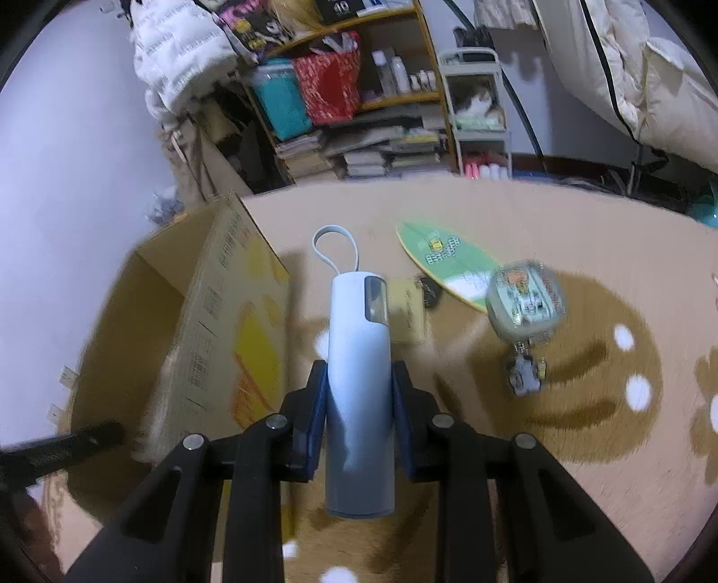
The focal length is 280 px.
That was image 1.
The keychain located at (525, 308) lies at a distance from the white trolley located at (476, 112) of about 85.9 cm.
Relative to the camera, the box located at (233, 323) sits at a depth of 15.4 cm.
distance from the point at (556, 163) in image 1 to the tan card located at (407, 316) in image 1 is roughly 124.7 cm
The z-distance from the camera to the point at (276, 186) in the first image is 117.6 cm.
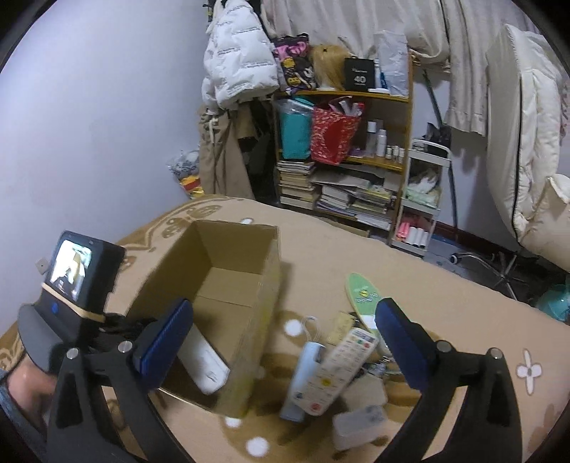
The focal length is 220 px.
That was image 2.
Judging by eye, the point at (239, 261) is 36.6 cm from the camera.
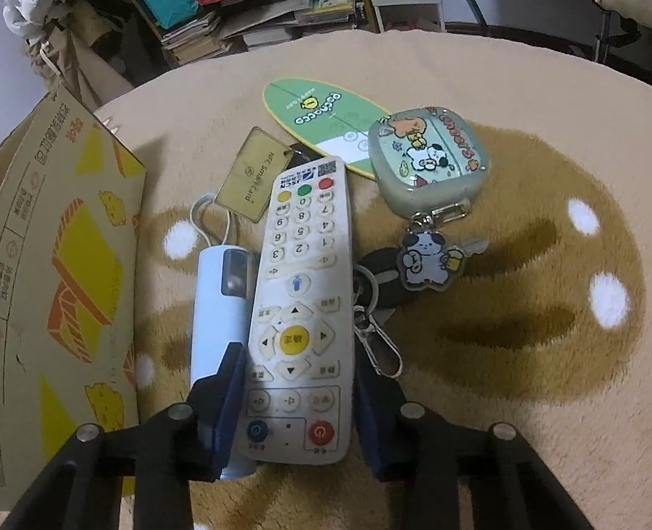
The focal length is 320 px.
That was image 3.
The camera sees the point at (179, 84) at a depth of 30.5 cm.
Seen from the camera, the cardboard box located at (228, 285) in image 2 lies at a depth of 36.1 cm.
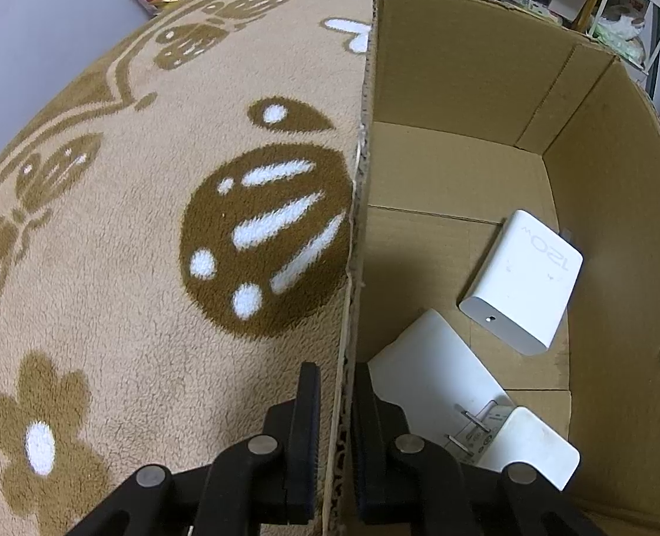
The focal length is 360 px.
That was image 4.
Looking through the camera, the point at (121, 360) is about 17.4 cm away.
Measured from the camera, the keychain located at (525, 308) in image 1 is 15.8 cm away.
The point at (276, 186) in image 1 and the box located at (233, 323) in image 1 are 119.0 cm apart.
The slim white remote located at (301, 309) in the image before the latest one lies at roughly 11.5 cm from the camera.
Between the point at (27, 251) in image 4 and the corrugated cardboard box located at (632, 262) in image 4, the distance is 38.7 cm.
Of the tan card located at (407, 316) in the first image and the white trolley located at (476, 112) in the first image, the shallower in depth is the tan card.
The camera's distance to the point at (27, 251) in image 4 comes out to 20.6 cm.
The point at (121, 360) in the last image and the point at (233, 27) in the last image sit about 33.9 cm from each other.
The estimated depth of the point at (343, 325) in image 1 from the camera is 11.3 cm.
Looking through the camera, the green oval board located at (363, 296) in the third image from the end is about 32.7 cm away.
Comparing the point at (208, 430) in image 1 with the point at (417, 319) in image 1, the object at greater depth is the point at (417, 319) in image 1.
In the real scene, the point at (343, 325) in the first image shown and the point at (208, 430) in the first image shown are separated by 8.1 cm, point to point.
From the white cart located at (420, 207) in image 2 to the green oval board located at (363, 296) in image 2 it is 74.8 cm.
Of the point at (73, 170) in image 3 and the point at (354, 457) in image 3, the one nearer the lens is the point at (354, 457) in image 3.
